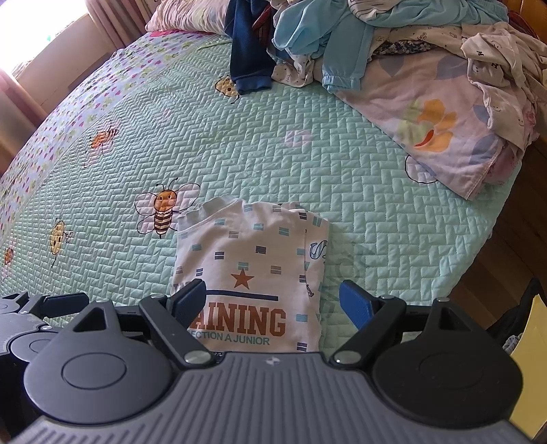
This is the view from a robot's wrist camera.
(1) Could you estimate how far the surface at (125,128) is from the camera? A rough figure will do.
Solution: 58 centimetres
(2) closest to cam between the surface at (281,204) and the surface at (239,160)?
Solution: the surface at (281,204)
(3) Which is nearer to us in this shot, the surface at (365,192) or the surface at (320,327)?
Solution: the surface at (320,327)
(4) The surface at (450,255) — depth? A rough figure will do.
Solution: 29 centimetres
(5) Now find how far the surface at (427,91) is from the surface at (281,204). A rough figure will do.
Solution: 30 centimetres
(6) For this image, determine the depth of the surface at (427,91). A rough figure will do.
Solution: 31 centimetres
